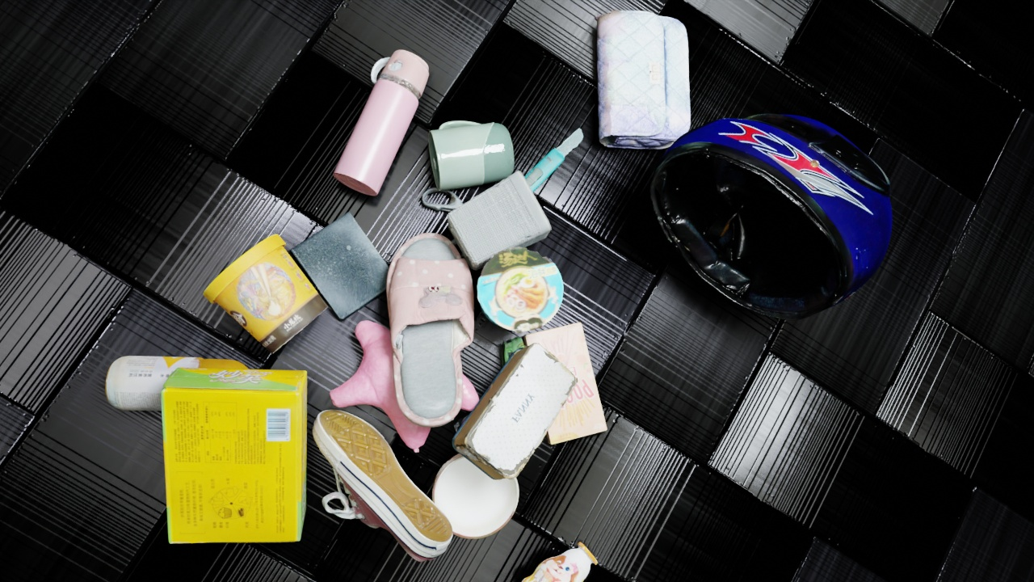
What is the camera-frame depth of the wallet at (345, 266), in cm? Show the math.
Opposite edges: (318, 231), (369, 302)
Real span parallel to the image plane ≈ 12.0 cm
Span in pixels = sqrt((369 - 318)^2 + (302 - 231)^2) = 87 px
Focal length ≈ 740 px
Distance from the camera = focal length * real span / span in pixels = 740 * 12.0 / 87 = 102.1 cm
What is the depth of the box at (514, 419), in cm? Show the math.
Opposite edges: (556, 358), (477, 467)
Real span parallel to the image plane ≈ 17.3 cm
Span in pixels = sqrt((556 - 477)^2 + (467 - 358)^2) = 135 px
Distance from the camera = focal length * real span / span in pixels = 740 * 17.3 / 135 = 94.8 cm
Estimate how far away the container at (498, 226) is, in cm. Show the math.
Opposite edges: (457, 243), (537, 199)
Real span parallel to the image plane ≈ 12.4 cm
Span in pixels = sqrt((537 - 457)^2 + (243 - 199)^2) = 91 px
Distance from the camera = focal length * real span / span in pixels = 740 * 12.4 / 91 = 100.8 cm
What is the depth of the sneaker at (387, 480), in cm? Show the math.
Opposite edges: (320, 411), (433, 557)
Real span parallel to the image plane ≈ 23.4 cm
Span in pixels = sqrt((433 - 320)^2 + (557 - 411)^2) = 185 px
Distance from the camera = focal length * real span / span in pixels = 740 * 23.4 / 185 = 93.6 cm
